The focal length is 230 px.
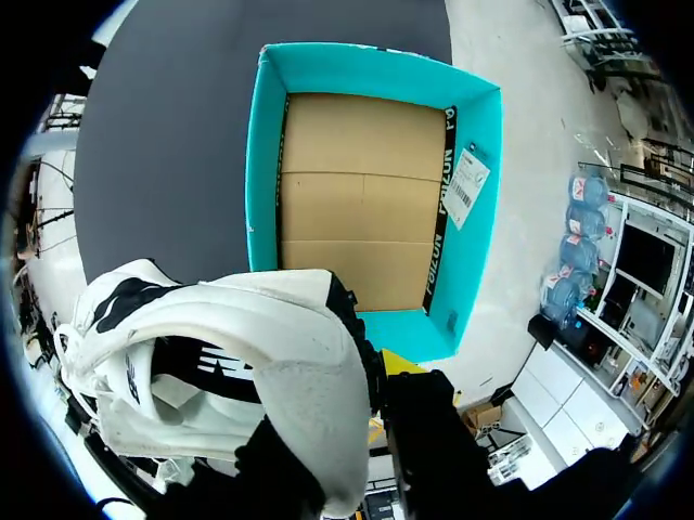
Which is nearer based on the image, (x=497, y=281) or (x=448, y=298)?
(x=448, y=298)

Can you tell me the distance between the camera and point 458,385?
1.883m

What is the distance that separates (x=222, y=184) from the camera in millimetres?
311

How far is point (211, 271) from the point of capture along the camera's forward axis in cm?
36.0

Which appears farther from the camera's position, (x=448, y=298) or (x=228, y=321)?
(x=448, y=298)

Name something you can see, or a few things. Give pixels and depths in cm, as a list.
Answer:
- paper tag [466,184]: 29.1 cm
- teal shoebox [266,163]: 23.3 cm

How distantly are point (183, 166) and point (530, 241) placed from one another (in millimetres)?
1993

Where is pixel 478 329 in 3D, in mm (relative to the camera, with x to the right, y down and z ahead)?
(936, 512, 1631)

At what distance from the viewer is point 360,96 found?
0.293 metres

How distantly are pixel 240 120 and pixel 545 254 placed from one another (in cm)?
217.7

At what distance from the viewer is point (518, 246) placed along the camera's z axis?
1421 mm

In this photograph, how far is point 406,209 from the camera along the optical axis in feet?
1.255

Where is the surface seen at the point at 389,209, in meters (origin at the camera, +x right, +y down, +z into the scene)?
(0.045, -0.097, 0.377)

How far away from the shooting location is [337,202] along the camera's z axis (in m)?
0.356

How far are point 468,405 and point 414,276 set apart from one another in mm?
2639

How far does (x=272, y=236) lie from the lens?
0.299m

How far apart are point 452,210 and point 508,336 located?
202.9 cm

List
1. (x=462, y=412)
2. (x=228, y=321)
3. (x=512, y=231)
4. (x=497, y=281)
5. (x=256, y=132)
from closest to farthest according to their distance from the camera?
1. (x=228, y=321)
2. (x=256, y=132)
3. (x=512, y=231)
4. (x=497, y=281)
5. (x=462, y=412)
